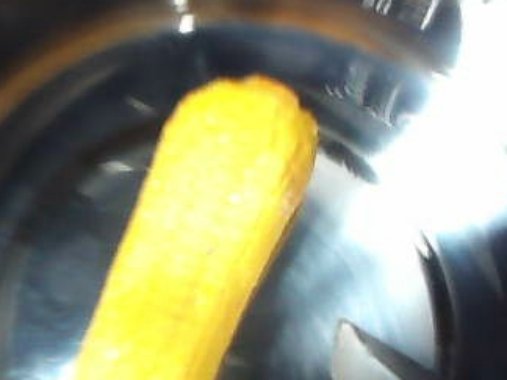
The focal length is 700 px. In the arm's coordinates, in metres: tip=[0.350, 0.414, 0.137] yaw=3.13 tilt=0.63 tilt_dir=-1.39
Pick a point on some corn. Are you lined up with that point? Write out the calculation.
Corn: at (222, 193)
Spot straight below the gripper: (173, 346)
Error right in the image ≈ 0.013 m
Error up in the image ≈ 0.036 m
Image right, in the arm's axes = (cos(yaw), sin(yaw)) = (cos(3.13), sin(3.13)) = (-1.000, 0.012)
Image up, in the arm's axes = (-sin(yaw), cos(yaw)) = (-0.012, -1.000)
Move = error right × image right + error up × image up = 0.013 × (-1.000, 0.012) + 0.036 × (-0.012, -1.000) = (-0.013, -0.036) m
Goal = tip + move = (0.350, 0.414) + (-0.013, -0.036) = (0.337, 0.378) m
Length of the move = √((-0.013)² + (-0.036)²) = 0.038 m
Lined up (within 0.02 m)? 0.038 ≥ 0.02, so no
